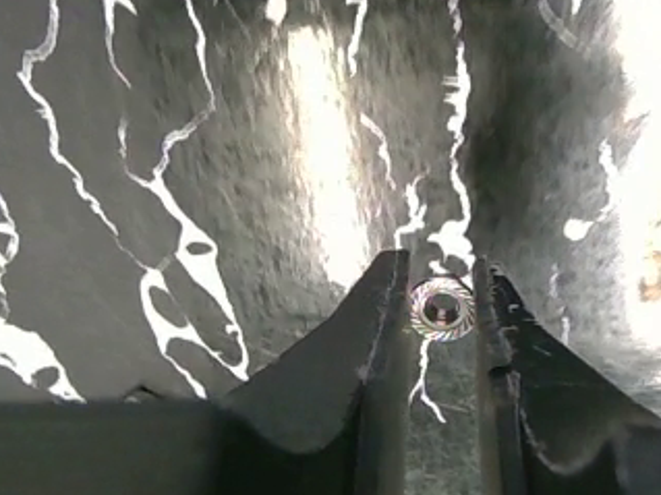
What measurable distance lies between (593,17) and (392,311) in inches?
3.91

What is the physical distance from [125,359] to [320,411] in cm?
16.2

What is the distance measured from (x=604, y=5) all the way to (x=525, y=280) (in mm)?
71

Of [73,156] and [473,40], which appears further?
[73,156]

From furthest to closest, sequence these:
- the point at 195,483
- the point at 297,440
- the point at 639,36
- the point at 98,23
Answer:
the point at 98,23, the point at 639,36, the point at 297,440, the point at 195,483

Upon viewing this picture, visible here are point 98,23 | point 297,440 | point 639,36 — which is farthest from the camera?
point 98,23

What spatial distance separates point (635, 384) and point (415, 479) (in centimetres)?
6.6

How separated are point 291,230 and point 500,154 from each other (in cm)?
5.7

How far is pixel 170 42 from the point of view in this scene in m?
0.200

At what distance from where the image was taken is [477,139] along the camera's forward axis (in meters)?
0.192

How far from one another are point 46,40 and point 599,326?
15.5 cm

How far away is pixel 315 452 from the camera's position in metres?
0.064

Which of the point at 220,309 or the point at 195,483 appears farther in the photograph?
the point at 220,309

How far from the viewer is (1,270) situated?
23.2 centimetres

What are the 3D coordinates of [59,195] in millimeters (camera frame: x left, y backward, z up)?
(69, -221, 14)

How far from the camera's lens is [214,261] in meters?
0.218

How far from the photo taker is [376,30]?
188mm

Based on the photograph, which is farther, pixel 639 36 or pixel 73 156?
pixel 73 156

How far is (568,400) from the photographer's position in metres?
0.082

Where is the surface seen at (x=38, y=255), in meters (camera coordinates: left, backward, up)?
(0.076, -0.228, -0.002)

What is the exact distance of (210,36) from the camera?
0.198m

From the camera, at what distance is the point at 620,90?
0.180 metres

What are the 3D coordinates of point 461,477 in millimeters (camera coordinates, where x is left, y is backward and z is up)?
(-36, -225, -63)
